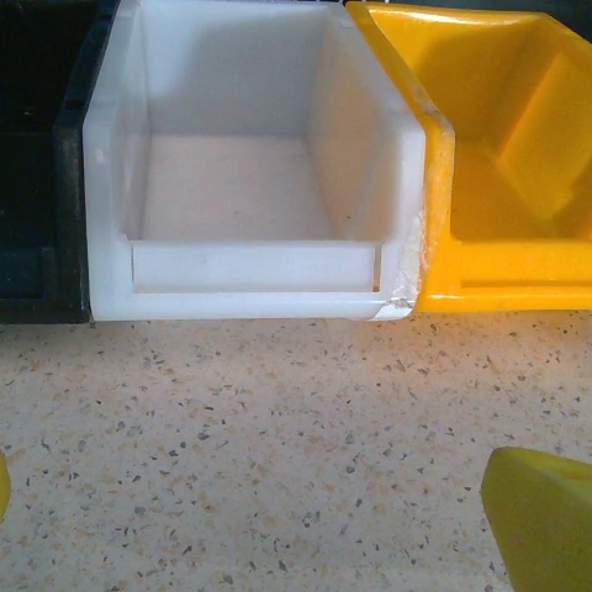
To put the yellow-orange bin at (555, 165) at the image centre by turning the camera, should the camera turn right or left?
right

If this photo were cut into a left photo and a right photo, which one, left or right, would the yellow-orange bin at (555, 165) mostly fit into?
right

